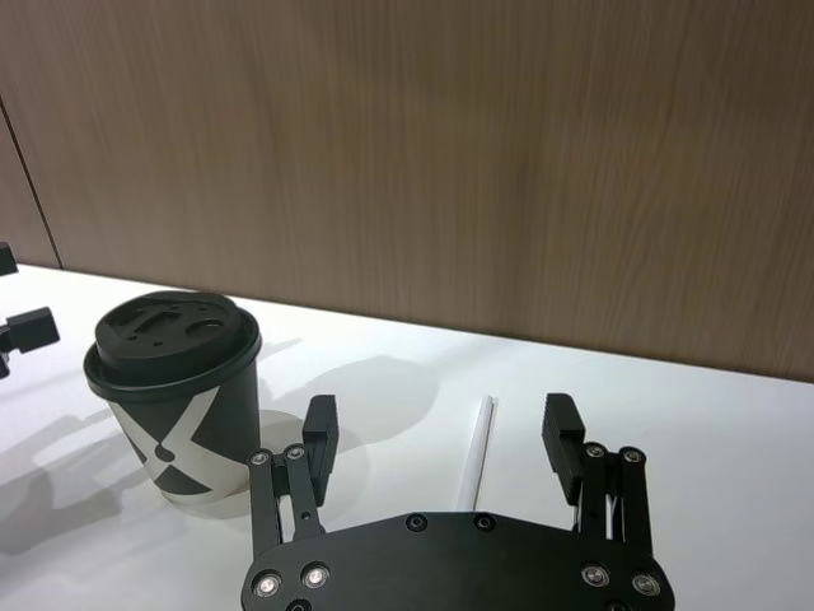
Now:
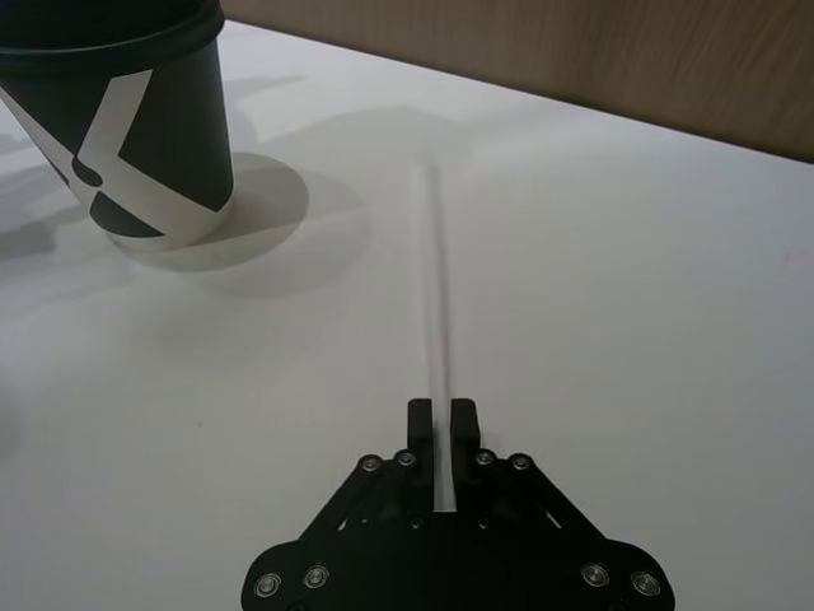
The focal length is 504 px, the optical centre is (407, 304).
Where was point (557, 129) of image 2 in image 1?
[499, 359]
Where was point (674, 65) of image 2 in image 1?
[572, 308]
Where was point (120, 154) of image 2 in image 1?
[192, 439]
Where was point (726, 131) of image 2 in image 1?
[622, 347]
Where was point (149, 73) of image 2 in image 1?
[217, 387]
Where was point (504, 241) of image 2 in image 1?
[470, 460]
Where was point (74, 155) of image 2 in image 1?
[158, 443]
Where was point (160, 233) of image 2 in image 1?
[209, 489]
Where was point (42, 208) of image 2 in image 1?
[108, 476]
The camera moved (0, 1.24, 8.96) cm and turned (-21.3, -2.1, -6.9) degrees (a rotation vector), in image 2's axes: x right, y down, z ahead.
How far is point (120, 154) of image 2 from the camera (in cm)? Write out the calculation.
Same point in image 1: (192, 439)
Lens distortion: small
Without the rotation = (192, 439) rotated by (21.3, 2.1, 6.9) degrees = (215, 223)
Parallax in x = 215 - 120 = 95 px
Pixels from centre = 215 - 407 = -192 px
Depth = (focal length × move right - pixels from centre × move ahead) / parallax = (504 × 0 - (-192) × 8.96) / 95 = (0 - (-1720.32)) / 95 = 1720.32 / 95 = 18.1 cm
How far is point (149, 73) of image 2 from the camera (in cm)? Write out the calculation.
Same point in image 1: (217, 387)
Lens distortion: small
Without the rotation = (217, 387) rotated by (21.3, 2.1, 6.9) degrees = (238, 175)
Parallax in y = 175 - 73 = 102 px
Pixels from centre = 175 - 304 = -129 px
Depth = (focal length × move down - pixels from centre × move ahead) / parallax = (504 × 1.24 - (-129) × 8.96) / 102 = (624.96 - (-1155.84)) / 102 = 1780.8 / 102 = 17.5 cm
